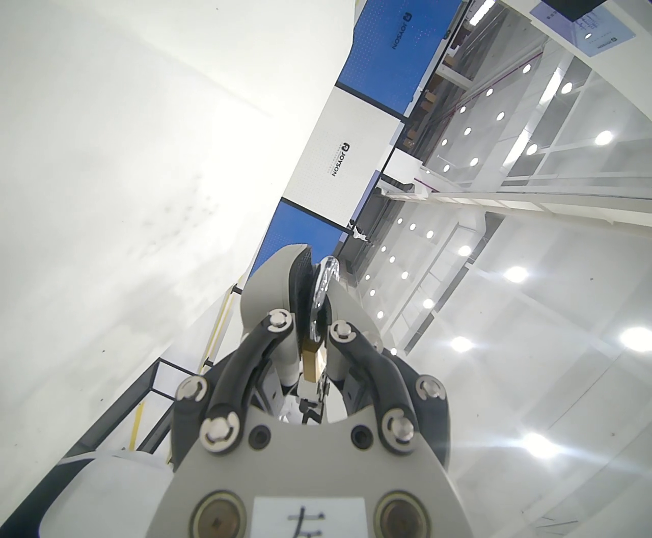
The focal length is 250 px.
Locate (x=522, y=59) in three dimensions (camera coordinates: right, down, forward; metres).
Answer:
(6.378, -6.553, 6.772)

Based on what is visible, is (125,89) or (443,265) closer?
(125,89)

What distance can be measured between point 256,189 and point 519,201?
852.8 centimetres

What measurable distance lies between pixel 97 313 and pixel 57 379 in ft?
0.188

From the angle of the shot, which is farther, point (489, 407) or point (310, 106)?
point (489, 407)

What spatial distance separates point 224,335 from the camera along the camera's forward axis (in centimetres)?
450.6

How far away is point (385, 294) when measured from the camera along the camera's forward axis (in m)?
10.303

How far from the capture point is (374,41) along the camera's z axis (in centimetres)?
260.9

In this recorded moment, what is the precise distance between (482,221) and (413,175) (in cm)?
315.5

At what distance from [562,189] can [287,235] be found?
670.2 centimetres

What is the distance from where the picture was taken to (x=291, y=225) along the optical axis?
11.423ft

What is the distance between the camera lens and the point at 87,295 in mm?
154

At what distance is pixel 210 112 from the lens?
0.586ft

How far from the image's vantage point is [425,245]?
9.599 m

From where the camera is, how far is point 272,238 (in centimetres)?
359.8

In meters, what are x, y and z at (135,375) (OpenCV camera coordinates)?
(-0.246, 0.143, 0.317)

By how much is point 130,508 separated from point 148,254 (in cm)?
41.6

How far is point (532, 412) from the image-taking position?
217.45 inches

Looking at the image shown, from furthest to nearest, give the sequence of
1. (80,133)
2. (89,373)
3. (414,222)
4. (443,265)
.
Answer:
(414,222), (443,265), (89,373), (80,133)

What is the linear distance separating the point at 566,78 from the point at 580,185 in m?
3.507

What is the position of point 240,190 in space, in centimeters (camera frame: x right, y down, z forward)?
(-10.1, -10.4, 31.5)

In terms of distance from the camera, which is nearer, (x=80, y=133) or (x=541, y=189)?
(x=80, y=133)

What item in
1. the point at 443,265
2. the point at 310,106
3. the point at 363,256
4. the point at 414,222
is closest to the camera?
the point at 310,106
